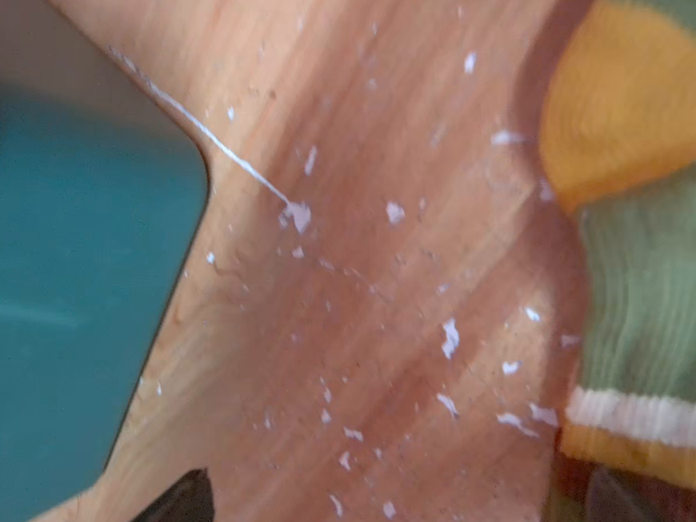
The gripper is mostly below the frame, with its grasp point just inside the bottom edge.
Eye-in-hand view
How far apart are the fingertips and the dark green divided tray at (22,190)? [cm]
13.8
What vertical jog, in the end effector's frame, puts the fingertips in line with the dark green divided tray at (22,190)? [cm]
5.5 up
